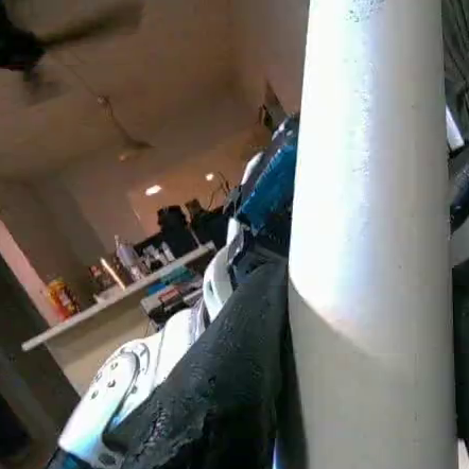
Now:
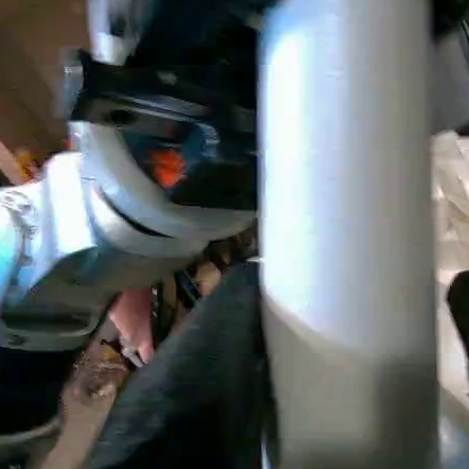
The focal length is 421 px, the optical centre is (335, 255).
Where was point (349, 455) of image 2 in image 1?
out of view
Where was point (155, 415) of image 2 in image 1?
on the gripper
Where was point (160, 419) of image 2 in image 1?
on the gripper
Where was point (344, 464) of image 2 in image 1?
out of view
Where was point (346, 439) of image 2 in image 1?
out of view
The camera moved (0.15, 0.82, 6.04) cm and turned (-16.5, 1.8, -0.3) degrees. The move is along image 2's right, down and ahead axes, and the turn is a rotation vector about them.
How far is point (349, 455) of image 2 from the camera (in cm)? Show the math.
Match in image 1: out of view, so can't triangulate
Estimated depth ~ 8.1 cm
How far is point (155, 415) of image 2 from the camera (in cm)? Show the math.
Match in image 1: it moves with the camera, so can't triangulate
Estimated depth ~ 6.1 cm
